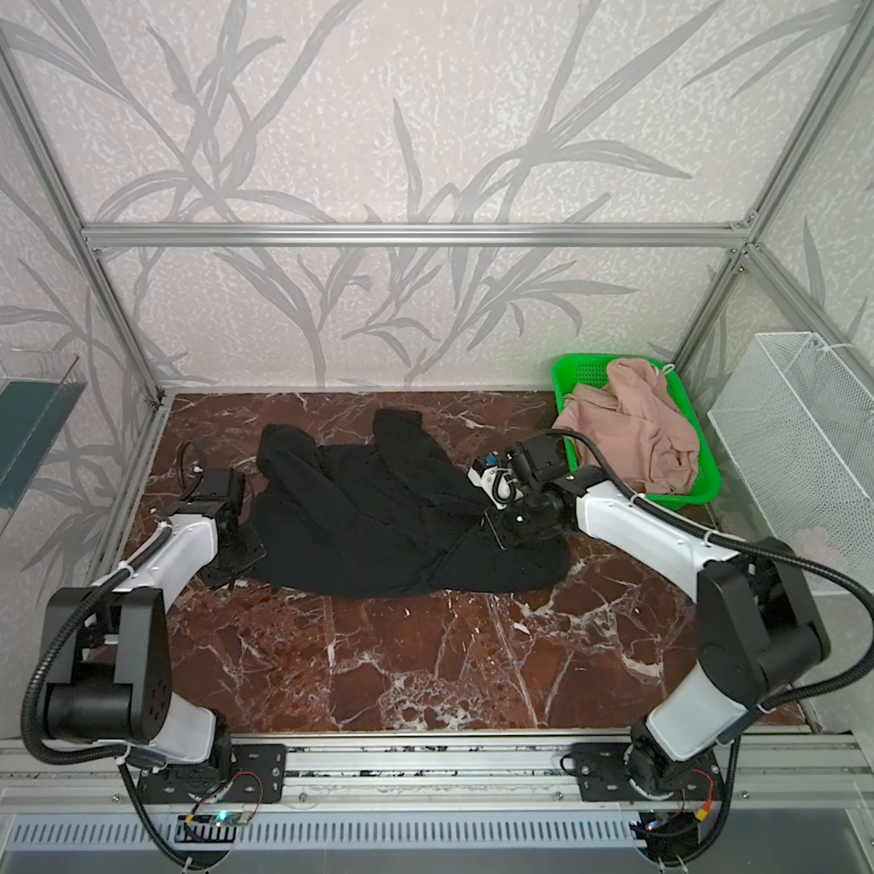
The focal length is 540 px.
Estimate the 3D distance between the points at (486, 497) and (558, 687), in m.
0.31
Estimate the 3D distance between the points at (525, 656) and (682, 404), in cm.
61.1
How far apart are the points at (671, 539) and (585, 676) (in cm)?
40.8
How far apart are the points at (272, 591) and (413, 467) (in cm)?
35.3
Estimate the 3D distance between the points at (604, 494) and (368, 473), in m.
0.53
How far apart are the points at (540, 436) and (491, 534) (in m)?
0.17
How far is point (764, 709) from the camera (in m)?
0.52
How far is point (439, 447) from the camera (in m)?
1.12
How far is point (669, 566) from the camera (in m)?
0.54
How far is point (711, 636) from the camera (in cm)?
48.8
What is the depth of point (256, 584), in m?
0.94
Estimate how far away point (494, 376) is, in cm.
126.7
